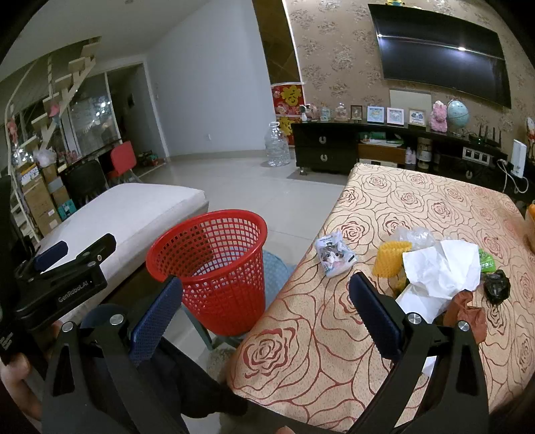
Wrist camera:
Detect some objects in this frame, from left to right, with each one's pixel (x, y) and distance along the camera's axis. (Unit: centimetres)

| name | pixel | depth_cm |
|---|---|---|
| red chair | [123, 157] | 187.0 |
| red plastic basket | [216, 256] | 44.1 |
| large clear water bottle | [276, 143] | 187.9 |
| clear plastic bag | [335, 257] | 29.5 |
| yellow foam net | [388, 262] | 24.5 |
| clear plastic bag | [420, 237] | 24.3 |

